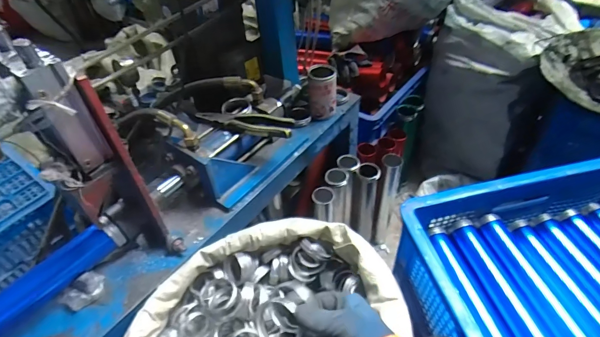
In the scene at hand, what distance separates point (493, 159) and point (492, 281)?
60.7 centimetres

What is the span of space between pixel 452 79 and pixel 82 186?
3.359ft

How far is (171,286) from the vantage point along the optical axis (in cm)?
54.6

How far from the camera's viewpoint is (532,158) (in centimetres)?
102.3

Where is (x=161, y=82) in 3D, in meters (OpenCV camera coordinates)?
(-0.398, -0.246, 1.013)

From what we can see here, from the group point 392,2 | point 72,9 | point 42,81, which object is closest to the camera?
point 42,81

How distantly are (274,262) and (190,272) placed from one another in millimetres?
138

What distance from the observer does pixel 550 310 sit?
1.903 ft

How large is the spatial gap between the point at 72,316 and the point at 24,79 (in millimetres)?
358

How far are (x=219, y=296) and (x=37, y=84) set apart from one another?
15.93 inches

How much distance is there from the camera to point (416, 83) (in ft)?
3.58

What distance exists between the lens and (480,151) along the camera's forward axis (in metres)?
1.14

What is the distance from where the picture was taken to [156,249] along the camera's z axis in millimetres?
591

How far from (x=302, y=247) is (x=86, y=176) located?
1.066 ft

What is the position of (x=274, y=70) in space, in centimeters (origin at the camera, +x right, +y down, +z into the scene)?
(-6.1, -23.1, 83.3)

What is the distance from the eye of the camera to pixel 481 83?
1.02 m

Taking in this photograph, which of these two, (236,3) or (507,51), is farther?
(507,51)

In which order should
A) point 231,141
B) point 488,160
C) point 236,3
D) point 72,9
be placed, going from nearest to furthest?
point 231,141 → point 236,3 → point 488,160 → point 72,9

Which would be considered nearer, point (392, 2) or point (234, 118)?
point (234, 118)

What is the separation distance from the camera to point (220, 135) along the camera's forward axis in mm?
673

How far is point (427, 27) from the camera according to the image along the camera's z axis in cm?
120.2

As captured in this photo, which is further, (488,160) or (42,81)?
(488,160)

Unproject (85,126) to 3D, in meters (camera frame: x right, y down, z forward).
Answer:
(-0.251, -0.049, 0.412)
